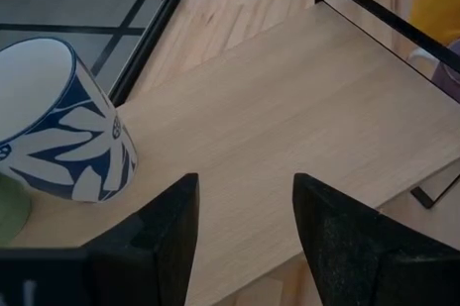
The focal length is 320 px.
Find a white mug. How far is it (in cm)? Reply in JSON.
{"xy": [32, 121], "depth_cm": 16.5}
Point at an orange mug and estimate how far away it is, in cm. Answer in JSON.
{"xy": [434, 16], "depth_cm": 41.6}
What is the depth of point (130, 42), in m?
2.03
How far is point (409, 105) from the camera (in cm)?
24.2
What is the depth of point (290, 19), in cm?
32.3
